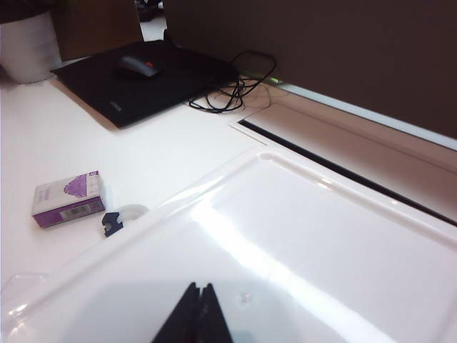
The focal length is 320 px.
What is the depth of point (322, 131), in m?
0.49
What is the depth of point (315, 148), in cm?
45.6
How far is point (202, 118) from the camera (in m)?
0.55
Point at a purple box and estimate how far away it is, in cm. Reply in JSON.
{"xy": [72, 198], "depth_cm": 37.2}
